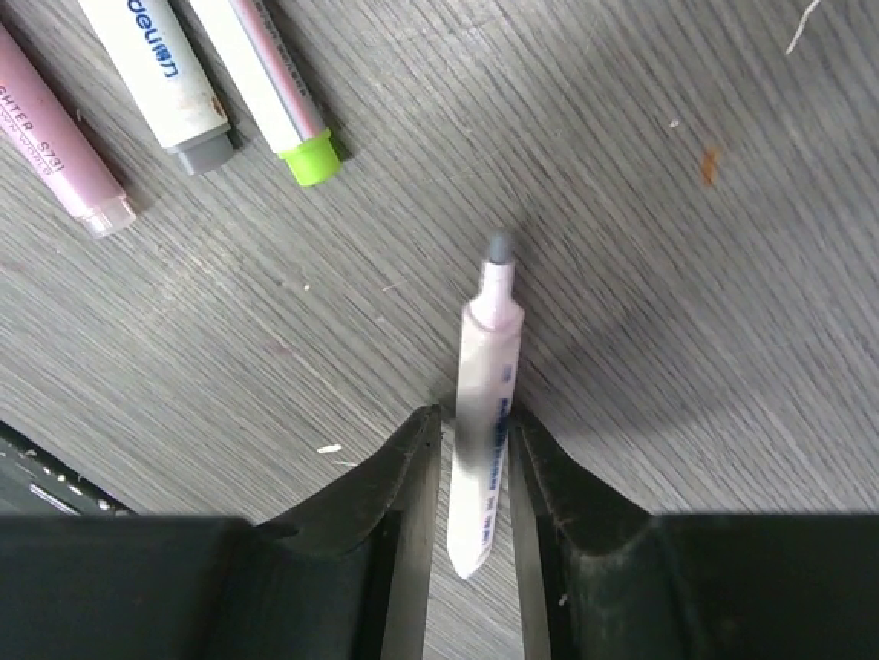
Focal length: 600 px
Please report the distance between the fingertips and the pen at (x=492, y=316).
a: 1.8 centimetres
b: 3.7 centimetres
c: 5.2 centimetres
d: 2.6 centimetres
-> b
